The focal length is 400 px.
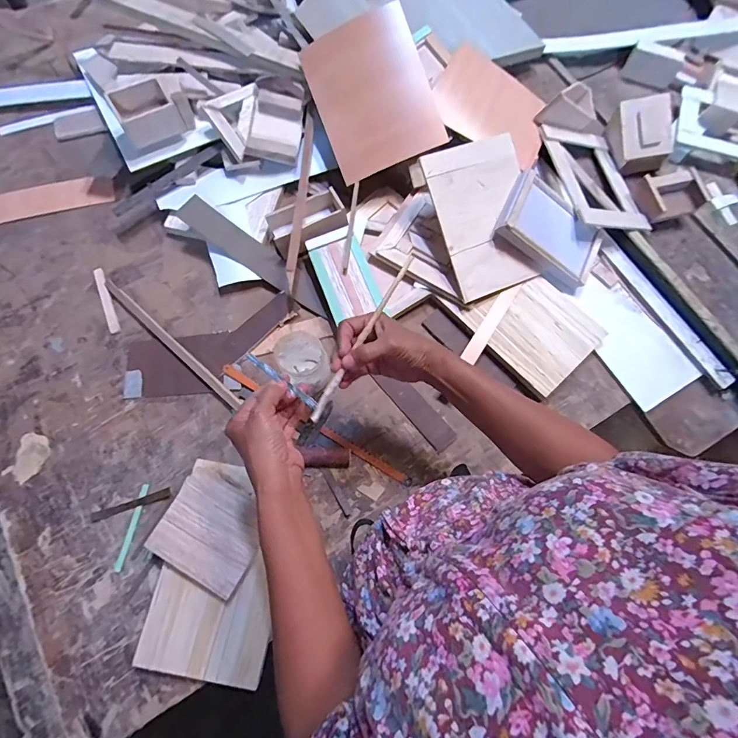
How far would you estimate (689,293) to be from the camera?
0.59 m

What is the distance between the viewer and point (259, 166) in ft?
2.16

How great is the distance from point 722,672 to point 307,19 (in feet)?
3.28

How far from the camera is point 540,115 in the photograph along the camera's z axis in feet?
2.14

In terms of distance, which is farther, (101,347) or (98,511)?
(101,347)

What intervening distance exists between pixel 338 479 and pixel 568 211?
20.56 inches

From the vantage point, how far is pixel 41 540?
509mm

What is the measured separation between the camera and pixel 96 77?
67.4 cm

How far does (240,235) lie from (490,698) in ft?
2.06

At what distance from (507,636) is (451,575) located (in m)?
0.05

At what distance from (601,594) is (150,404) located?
56.5 cm

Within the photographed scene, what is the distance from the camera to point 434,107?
61.3cm

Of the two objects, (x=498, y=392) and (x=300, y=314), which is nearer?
(x=498, y=392)

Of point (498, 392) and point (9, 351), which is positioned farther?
point (9, 351)

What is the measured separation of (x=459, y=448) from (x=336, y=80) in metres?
0.58

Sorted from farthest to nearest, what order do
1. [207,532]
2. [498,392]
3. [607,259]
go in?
1. [607,259]
2. [207,532]
3. [498,392]

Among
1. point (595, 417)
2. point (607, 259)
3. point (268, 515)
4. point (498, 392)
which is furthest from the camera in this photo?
point (607, 259)

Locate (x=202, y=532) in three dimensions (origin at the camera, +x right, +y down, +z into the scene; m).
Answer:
(-0.203, 0.198, 0.485)

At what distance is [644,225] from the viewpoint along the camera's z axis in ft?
2.05

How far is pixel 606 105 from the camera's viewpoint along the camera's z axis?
713 mm

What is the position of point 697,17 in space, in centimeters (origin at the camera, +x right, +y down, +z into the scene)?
(64.1, -68.6, 78.0)

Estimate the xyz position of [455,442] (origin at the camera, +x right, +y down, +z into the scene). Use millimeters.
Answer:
(120, 103, 558)

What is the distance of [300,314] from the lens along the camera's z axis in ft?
2.01
